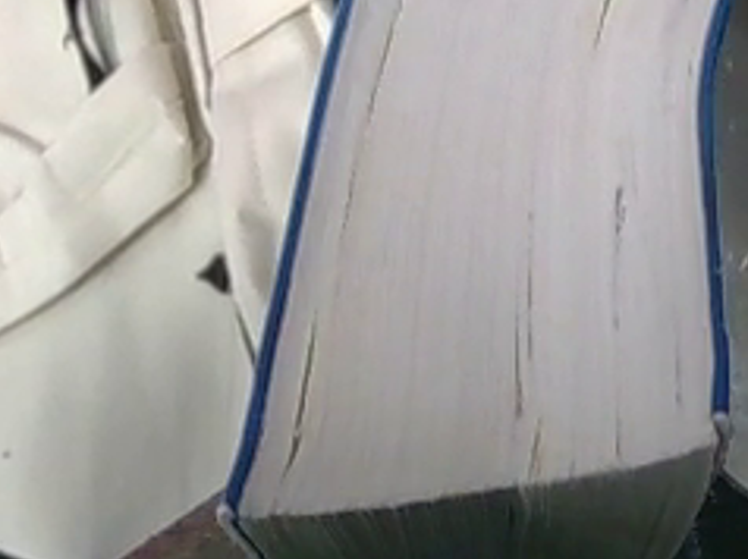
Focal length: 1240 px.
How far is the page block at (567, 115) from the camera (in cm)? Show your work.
Physical size ≈ 2.9 cm
Opposite edges: (333, 61), (701, 147)
Size in pixels = √((701 − 333)² + (147 − 61)²) = 378 px
Depth = focal length × physical size ÷ size in pixels = 1240 × 2.9 ÷ 378 = 9.5 cm
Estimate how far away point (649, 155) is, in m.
0.094
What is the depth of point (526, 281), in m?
0.091
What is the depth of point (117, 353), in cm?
42.4
